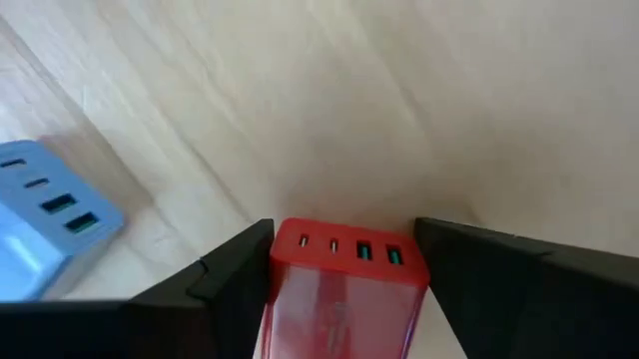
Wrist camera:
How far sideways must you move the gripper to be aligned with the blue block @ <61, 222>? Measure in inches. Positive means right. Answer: -3.6
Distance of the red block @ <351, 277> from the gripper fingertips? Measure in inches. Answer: 1.0
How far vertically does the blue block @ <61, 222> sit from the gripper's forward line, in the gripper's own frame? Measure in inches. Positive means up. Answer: +0.3
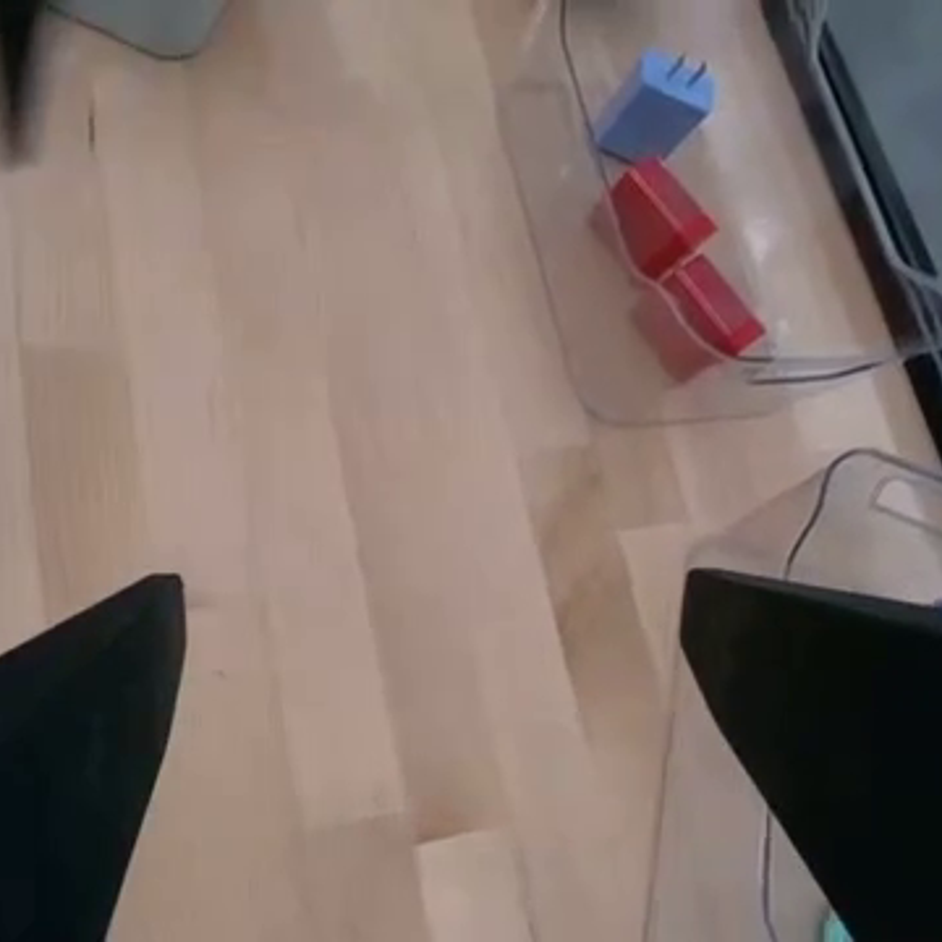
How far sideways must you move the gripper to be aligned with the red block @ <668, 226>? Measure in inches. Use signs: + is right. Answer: +6.0
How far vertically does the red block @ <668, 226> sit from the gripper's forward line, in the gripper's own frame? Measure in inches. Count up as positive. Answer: +0.7
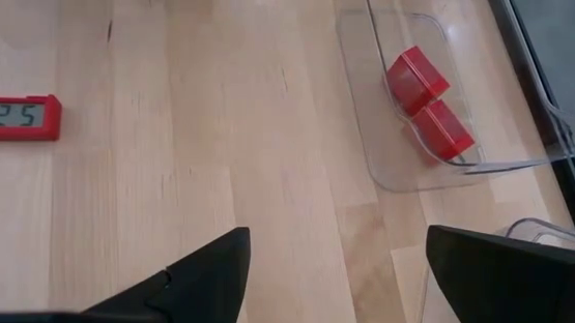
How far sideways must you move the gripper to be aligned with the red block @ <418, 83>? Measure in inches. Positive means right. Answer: +3.8
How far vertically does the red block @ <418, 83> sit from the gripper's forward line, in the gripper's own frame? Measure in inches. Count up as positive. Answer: +1.3
